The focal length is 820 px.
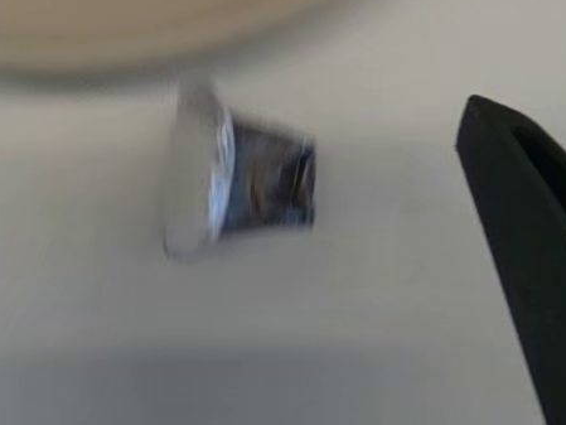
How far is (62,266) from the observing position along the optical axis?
181mm

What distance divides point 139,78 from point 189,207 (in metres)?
0.035

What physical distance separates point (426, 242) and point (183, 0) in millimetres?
73

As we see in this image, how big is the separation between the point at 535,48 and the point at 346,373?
0.081 metres

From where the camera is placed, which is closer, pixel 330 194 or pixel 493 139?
pixel 493 139

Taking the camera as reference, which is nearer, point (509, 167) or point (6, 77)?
point (509, 167)

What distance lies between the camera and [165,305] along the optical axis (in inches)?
7.17

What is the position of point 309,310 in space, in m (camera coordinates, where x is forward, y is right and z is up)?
(0.183, 0.005, -0.021)

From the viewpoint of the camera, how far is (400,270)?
0.598ft

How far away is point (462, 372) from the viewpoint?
0.184 meters

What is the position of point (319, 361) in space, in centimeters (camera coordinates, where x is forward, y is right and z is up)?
(18.4, 0.7, -3.2)

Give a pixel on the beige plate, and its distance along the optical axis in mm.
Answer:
(81, 42), 163 mm

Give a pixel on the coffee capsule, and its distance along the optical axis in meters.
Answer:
[240,173], 0.157 meters

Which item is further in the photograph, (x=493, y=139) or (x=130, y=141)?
(x=130, y=141)

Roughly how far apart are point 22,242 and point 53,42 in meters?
0.048

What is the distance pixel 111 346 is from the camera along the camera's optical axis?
7.20 inches

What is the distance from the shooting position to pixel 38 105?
17.8cm

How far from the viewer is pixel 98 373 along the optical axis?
18.3 centimetres

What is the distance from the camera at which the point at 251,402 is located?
7.25 inches
